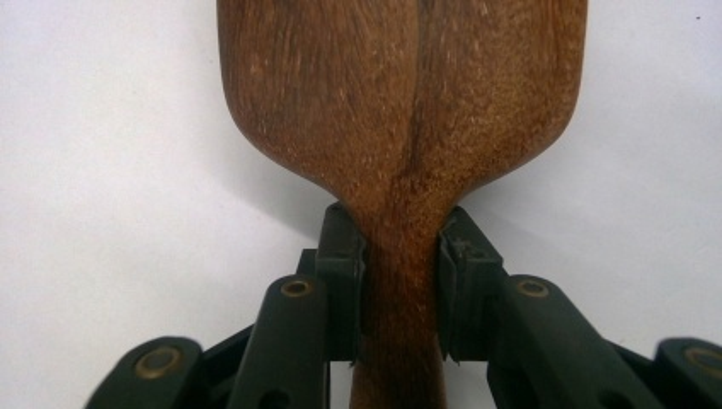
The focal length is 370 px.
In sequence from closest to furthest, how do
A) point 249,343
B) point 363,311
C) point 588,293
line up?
1. point 249,343
2. point 363,311
3. point 588,293

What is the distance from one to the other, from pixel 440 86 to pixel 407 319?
46mm

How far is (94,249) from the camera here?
0.365 ft

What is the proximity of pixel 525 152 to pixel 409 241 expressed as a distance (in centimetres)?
2.8

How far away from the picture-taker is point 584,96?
11.2 centimetres

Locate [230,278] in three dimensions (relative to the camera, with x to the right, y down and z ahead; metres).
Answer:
(-0.039, 0.022, 0.111)

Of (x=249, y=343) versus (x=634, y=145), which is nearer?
(x=249, y=343)

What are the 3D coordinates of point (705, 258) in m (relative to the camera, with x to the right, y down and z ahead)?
(0.102, 0.016, 0.108)

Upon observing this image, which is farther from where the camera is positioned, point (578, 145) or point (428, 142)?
point (578, 145)

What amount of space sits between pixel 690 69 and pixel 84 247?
0.19 m

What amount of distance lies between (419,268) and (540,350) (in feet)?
0.09

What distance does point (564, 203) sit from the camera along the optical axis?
11.0 cm

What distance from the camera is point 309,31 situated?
6.6 cm

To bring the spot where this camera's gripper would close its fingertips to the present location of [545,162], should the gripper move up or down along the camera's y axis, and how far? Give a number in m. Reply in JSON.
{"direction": "up", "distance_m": 0.019}

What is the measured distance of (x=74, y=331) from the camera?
0.11 m

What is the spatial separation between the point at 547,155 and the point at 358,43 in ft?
0.24

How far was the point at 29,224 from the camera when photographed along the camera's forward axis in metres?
0.11

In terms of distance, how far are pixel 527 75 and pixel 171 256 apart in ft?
0.34

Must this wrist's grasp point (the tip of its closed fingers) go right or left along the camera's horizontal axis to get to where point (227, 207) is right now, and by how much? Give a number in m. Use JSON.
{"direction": "left", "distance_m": 0.049}

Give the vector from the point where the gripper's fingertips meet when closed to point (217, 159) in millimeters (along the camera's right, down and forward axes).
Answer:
(-53, -20, 1)

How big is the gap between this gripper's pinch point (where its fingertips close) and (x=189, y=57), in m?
0.08

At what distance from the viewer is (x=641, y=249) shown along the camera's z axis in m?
0.11

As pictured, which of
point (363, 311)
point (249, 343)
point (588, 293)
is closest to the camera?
point (249, 343)

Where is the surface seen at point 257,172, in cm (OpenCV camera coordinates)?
(-3.1, -0.9, 11.2)

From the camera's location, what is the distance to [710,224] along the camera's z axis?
0.11m

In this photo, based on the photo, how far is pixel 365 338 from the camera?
0.08m

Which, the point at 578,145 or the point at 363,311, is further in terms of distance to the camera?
the point at 578,145
